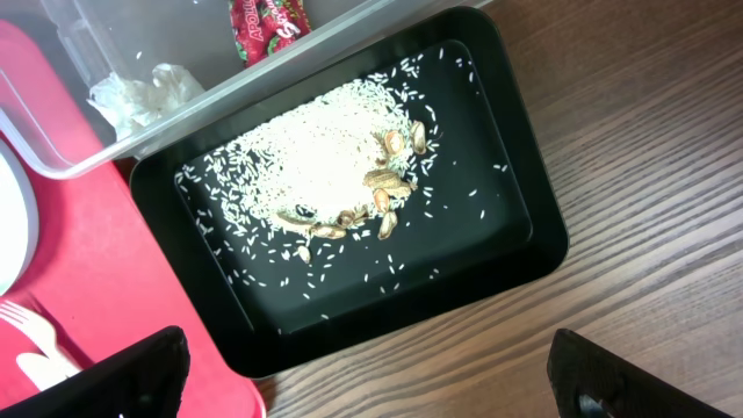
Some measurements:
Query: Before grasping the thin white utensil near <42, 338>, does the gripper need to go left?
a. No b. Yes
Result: b
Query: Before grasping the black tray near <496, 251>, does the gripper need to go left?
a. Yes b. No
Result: b
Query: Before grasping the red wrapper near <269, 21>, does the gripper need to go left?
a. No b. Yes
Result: b
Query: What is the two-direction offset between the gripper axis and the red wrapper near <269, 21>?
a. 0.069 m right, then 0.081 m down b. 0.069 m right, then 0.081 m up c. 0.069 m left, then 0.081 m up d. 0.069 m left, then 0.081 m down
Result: c
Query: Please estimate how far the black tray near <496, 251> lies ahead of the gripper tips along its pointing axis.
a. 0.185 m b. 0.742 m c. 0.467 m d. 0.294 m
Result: a
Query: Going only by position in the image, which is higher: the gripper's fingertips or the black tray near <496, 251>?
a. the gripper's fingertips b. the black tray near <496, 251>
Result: b
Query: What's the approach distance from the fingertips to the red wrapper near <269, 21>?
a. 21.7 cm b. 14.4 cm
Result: a
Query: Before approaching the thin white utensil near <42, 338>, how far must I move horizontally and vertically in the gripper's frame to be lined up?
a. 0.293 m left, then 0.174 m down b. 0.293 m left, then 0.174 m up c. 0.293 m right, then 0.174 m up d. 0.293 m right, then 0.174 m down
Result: a
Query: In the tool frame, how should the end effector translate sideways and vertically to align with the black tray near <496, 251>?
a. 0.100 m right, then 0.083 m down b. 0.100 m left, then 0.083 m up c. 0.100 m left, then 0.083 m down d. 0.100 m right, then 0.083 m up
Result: a
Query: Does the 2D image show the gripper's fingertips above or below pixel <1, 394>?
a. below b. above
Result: b
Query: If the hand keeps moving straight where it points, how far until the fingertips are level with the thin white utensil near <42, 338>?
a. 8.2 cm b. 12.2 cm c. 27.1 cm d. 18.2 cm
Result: d
